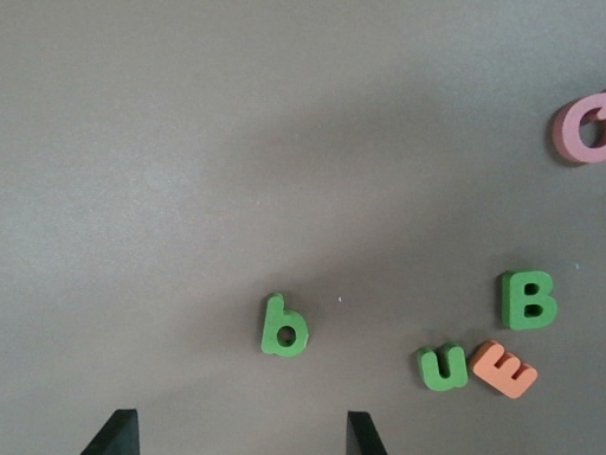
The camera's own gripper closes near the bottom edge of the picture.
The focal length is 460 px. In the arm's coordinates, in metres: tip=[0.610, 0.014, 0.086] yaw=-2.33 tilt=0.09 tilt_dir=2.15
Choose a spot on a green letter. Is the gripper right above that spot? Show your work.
Green letter: at (285, 328)
Going straight down, the gripper lands at: (255, 353)
Gap right in the picture ~ 0.017 m
Gap up in the picture ~ 0.015 m
Picture right, in the arm's axes = (cos(yaw), sin(yaw)) = (cos(-2.33), sin(-2.33)) = (-0.688, -0.725)
Picture up, in the arm's axes = (-sin(yaw), cos(yaw)) = (0.725, -0.688)
Move = gap right * picture right + gap up * picture up = 0.017 * (-0.688, -0.725) + 0.015 * (0.725, -0.688) = (-0.001, -0.023) m
New position = tip + move = (0.610, 0.014) + (-0.001, -0.023) = (0.609, -0.009) m
Length of the move = sqrt((-0.001)**2 + (-0.023)**2) = 0.023 m
Lined up (within 0.02 m)? 0.023 >= 0.02, so no
